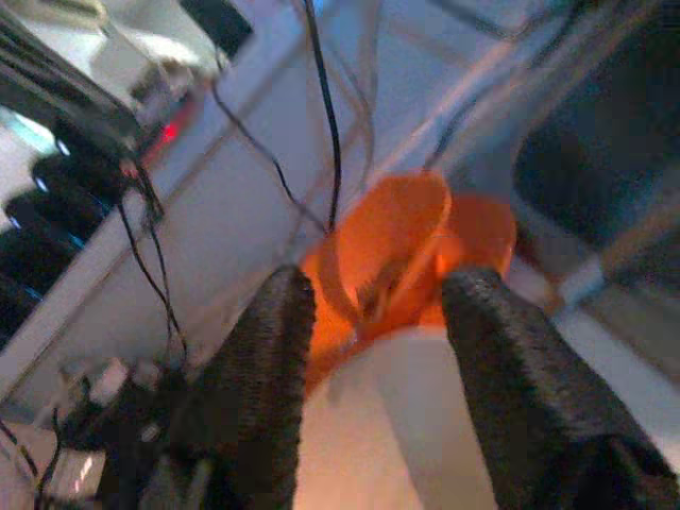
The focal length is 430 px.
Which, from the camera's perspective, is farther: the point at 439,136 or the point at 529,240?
the point at 439,136

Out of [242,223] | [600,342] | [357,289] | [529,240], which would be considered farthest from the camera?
[242,223]

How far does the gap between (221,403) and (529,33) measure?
0.511 m

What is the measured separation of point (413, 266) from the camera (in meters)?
0.285

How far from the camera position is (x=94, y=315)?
1.794 feet

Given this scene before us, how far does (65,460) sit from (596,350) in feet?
1.736

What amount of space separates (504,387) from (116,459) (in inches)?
21.74

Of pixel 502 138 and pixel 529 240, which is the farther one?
pixel 502 138

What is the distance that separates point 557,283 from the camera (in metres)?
0.267

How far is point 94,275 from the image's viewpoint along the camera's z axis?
0.513m

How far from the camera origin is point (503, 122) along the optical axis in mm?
447

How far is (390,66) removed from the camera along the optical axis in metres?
0.445

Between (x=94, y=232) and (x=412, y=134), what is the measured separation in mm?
421

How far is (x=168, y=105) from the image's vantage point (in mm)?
401

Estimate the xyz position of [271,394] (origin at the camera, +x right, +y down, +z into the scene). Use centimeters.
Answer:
(-1.0, 2.0, 6.4)

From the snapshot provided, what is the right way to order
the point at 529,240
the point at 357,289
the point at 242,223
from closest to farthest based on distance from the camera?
the point at 529,240, the point at 357,289, the point at 242,223

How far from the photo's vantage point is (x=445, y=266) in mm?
356

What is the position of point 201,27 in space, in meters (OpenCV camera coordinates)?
(-0.154, -0.260, 0.471)

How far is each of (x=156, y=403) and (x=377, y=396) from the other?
15.18 inches

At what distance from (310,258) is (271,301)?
0.357 meters

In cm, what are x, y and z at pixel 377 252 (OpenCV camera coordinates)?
(3.6, -0.9, 41.6)

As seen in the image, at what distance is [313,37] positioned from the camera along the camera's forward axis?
0.378m
